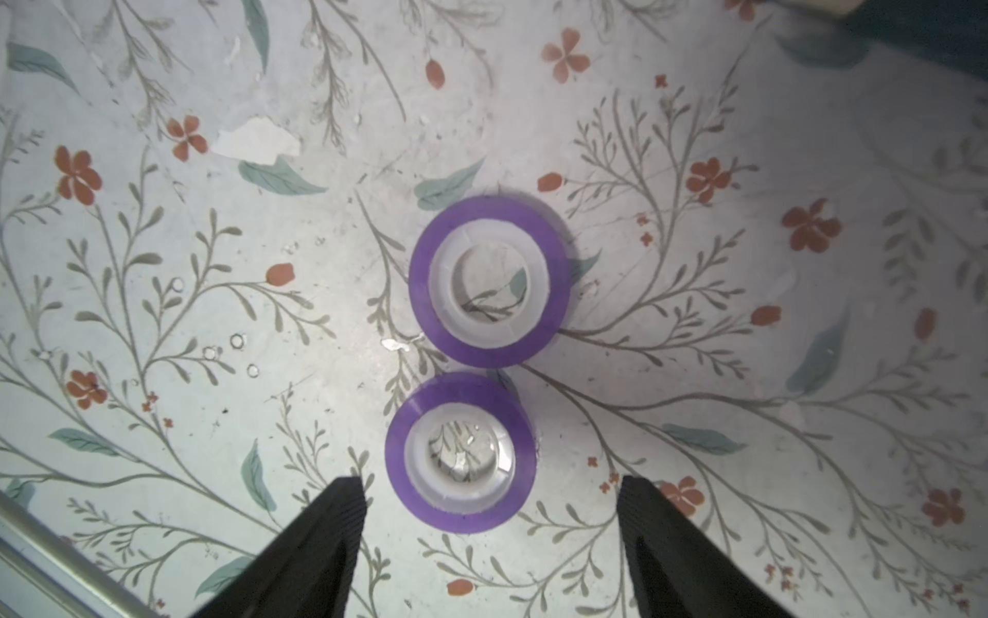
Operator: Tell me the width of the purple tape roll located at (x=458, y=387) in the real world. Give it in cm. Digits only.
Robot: 5.6
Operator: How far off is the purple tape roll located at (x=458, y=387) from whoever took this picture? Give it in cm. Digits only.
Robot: 12.3
